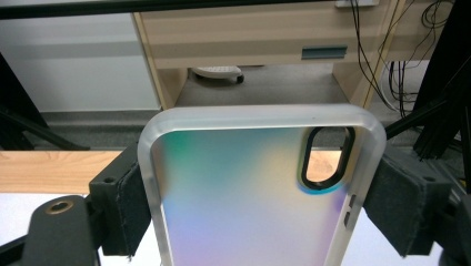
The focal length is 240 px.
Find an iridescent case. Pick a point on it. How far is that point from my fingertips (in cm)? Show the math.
Where the fingertips would meet: at (253, 150), depth ≈ 11.2 cm
Iridescent case: at (242, 214), depth ≈ 8.4 cm
Forward = object depth − fingertip depth = 8.4 − 11.2 = -2.8 cm
Right of the fingertips ≈ -0.6 cm
Down from the fingertips ≈ 2.0 cm
Total distance = √(forward² + right² + down²) = √((-2.8)² + (-0.6)² + 2.0²) = 3.5 cm
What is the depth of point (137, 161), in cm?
7.2
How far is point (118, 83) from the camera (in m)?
1.37
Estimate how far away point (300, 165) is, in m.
0.08
